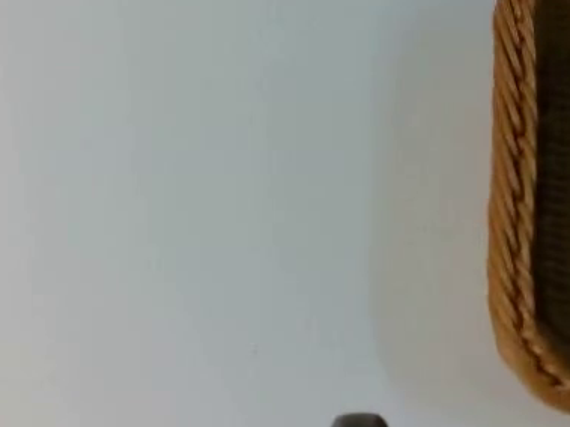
* **the spot at pixel (x=552, y=110) distance from lens:** 40 centimeters.
* **range the spot at pixel (x=552, y=110) to the spot at pixel (x=251, y=200):** 14 centimeters.
* **the spot at pixel (x=379, y=146) compared to the spot at pixel (x=507, y=196), nearer:** The spot at pixel (x=507, y=196).
* **distance camera to the spot at pixel (x=343, y=5):** 42 centimeters.
* **sensor-to-spot at pixel (x=369, y=220) distance:** 39 centimeters.
